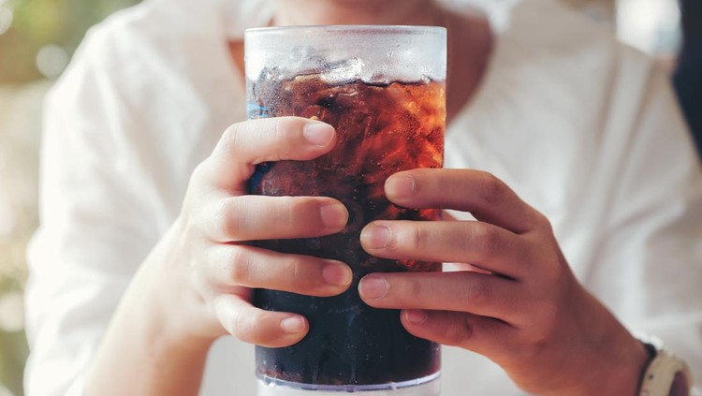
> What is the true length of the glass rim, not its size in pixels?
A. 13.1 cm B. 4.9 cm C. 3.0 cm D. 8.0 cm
D
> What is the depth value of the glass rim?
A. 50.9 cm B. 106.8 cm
A
